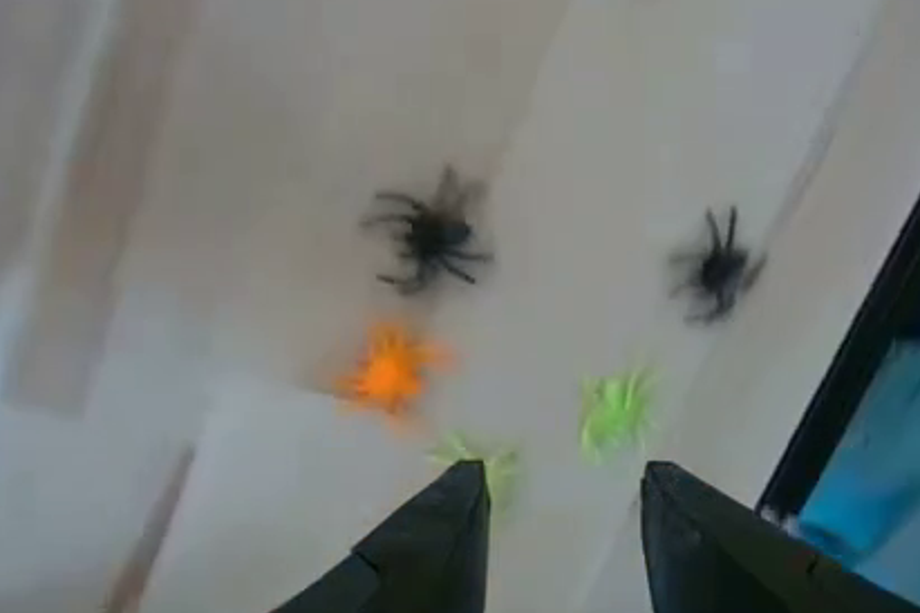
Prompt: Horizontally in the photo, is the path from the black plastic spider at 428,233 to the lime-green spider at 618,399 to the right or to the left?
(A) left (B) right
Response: (B)

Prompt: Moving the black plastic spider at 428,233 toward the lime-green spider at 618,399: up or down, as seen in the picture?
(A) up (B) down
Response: (B)

